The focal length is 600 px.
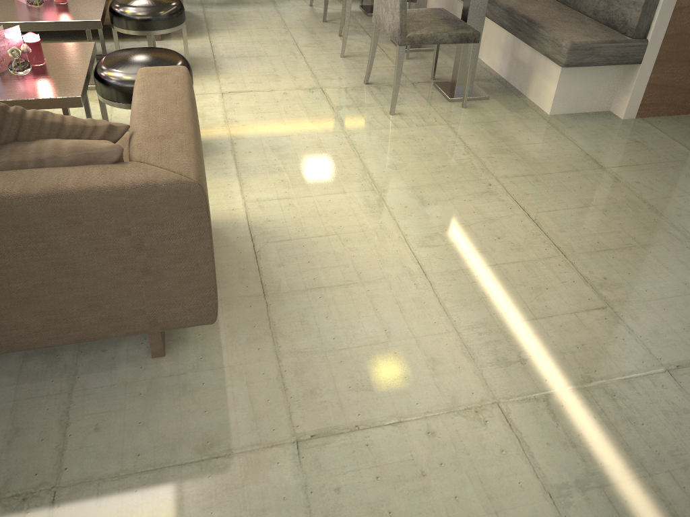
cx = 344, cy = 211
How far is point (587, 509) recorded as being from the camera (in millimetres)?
1459

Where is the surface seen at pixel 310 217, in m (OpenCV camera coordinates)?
(-0.14, 0.02, 2.44)

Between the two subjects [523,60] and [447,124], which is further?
[523,60]

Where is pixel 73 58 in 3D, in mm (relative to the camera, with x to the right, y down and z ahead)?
(-1209, -684, 2655)

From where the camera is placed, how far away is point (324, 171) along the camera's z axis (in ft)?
9.04

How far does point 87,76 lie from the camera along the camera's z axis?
2.53 metres

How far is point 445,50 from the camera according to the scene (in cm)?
426

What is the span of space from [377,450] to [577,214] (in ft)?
4.87

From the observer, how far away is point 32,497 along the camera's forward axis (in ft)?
4.65

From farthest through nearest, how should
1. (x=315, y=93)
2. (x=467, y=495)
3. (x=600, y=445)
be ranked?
(x=315, y=93) > (x=600, y=445) > (x=467, y=495)

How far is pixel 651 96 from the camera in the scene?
3.37 metres

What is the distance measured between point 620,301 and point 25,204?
1.89 metres

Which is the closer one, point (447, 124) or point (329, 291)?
point (329, 291)

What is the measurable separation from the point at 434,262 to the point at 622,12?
1.96 m

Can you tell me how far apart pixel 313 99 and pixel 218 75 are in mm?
668

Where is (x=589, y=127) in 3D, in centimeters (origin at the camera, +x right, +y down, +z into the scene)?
(135, -47, 330)

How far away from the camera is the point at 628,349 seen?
75.3 inches

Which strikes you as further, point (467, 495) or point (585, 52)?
point (585, 52)

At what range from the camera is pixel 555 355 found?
188 centimetres

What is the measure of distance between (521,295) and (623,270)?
0.46 m

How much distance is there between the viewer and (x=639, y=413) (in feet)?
5.60

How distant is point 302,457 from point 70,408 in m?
0.65

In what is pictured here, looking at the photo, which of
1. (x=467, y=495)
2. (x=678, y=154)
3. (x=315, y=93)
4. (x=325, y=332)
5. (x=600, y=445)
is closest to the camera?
(x=467, y=495)
